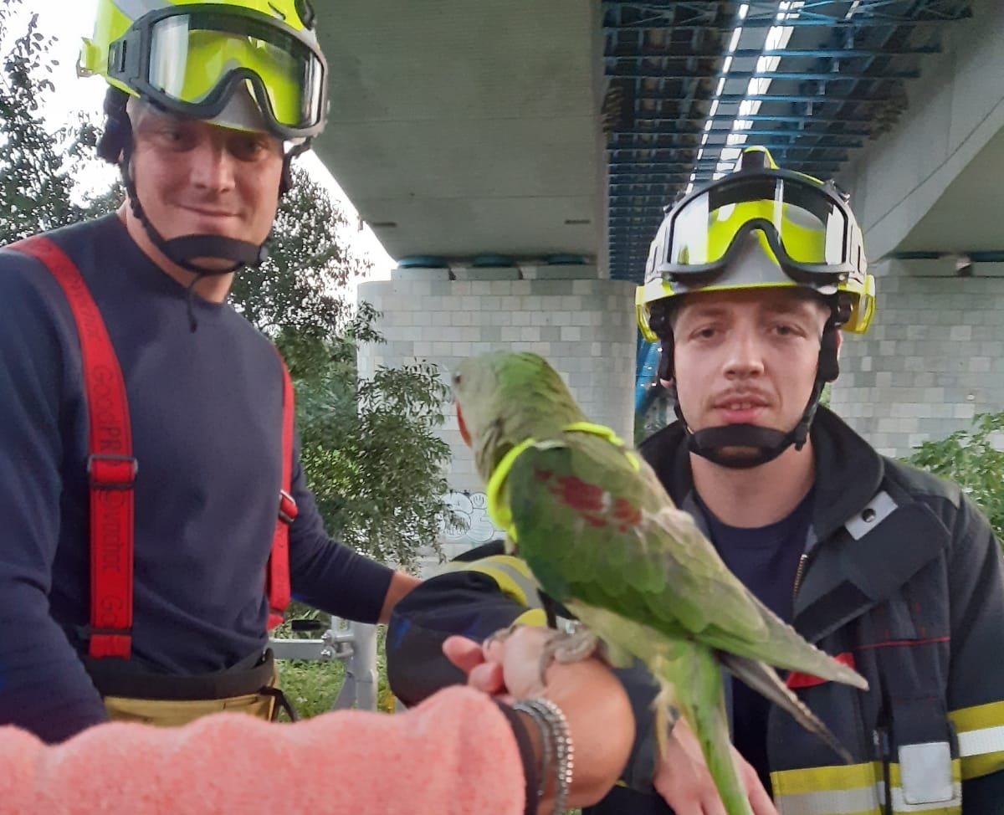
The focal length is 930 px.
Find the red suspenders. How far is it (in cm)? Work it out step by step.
Location: (122, 471)
Edges: (41, 236), (270, 627)
Apparent span = √((270 − 41)² + (627 − 236)²) = 453 px
True span ≈ 43.2 cm
Distance = focal length × true span ÷ apparent span = 930 × 43.2 ÷ 453 = 88.7 cm
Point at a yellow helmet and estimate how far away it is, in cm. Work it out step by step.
Location: (779, 231)
Edges: (653, 241), (862, 241)
Apparent span = 862 − 653 = 209 px
True span ≈ 22.8 cm
Distance = focal length × true span ÷ apparent span = 930 × 22.8 ÷ 209 = 101.5 cm
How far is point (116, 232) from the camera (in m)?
0.978
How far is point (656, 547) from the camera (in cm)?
70.0
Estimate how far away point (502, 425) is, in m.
0.713
